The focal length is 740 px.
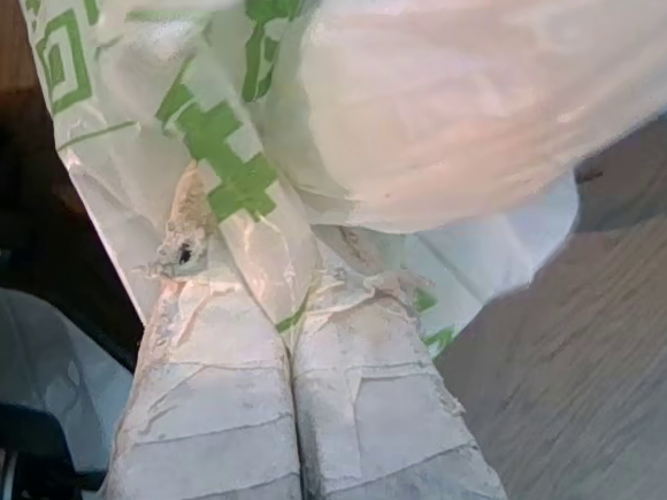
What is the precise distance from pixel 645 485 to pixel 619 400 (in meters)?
0.123

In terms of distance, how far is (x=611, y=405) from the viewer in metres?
0.836

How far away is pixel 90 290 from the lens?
0.452 metres

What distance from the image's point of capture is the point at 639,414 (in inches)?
33.19

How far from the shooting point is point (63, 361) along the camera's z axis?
44.1 centimetres

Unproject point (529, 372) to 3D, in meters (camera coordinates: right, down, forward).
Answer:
(0.194, 0.125, 0.812)

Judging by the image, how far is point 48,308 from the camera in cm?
42.4

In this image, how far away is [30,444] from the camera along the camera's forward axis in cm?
46.6

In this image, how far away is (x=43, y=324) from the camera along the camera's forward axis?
1.405ft

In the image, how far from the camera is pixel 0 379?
1.455ft

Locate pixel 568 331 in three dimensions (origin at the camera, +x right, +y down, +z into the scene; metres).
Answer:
(0.227, 0.080, 0.793)

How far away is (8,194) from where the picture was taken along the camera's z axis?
541mm

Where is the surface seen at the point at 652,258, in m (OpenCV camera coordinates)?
(0.293, 0.006, 0.759)
